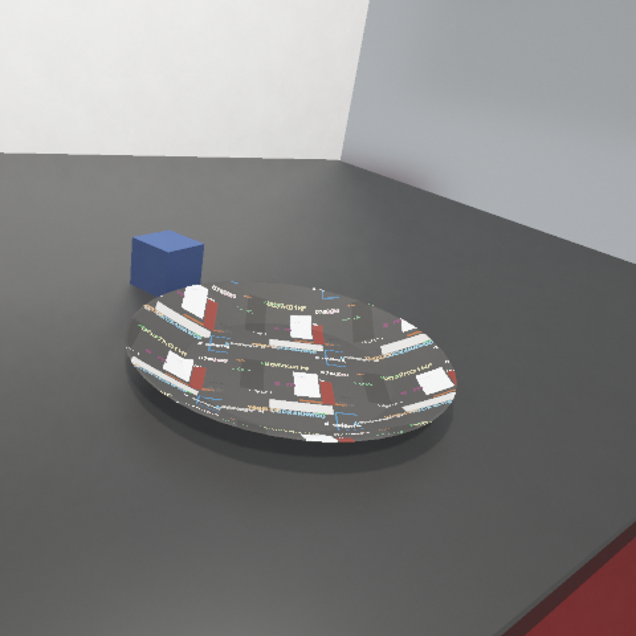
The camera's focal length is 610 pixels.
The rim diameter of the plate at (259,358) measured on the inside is 0.276m.
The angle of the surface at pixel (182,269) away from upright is 0°.
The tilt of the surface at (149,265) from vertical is 0°.
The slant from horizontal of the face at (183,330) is 28°.
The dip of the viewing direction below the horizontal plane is 23°.
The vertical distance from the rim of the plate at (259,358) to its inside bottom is 0.026m.
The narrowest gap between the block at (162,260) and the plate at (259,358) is 0.034m.
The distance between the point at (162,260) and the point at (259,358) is 0.158m.
